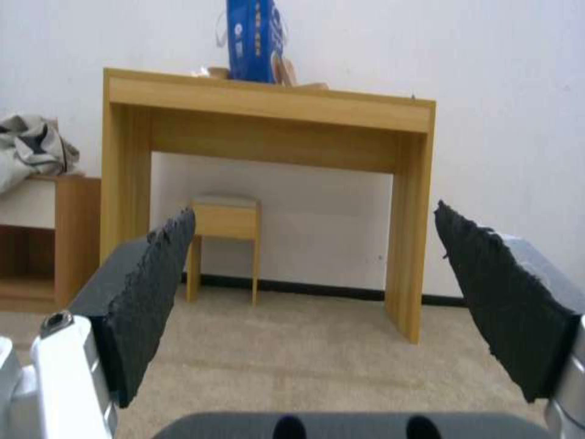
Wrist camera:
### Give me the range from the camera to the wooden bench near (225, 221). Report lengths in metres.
Somewhere near 1.466 metres.

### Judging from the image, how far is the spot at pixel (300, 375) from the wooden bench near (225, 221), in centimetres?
It comes to 70.5 centimetres.

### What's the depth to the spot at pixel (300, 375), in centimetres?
About 100.2 centimetres from the camera.

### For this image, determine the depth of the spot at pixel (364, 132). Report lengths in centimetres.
Roughly 158.4 centimetres.

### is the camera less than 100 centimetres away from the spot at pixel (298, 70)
no

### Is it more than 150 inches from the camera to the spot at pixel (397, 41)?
no

